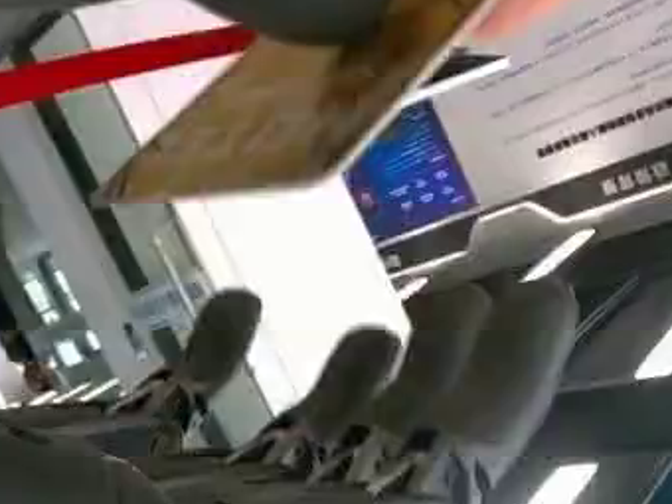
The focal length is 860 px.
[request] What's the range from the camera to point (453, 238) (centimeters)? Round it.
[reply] 644 centimeters
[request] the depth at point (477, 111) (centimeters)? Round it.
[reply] 687 centimeters
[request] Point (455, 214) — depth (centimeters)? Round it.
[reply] 658 centimeters
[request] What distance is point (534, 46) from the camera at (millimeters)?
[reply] 6550 millimeters
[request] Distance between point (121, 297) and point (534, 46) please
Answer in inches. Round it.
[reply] 162 inches
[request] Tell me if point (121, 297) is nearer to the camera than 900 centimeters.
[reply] Yep
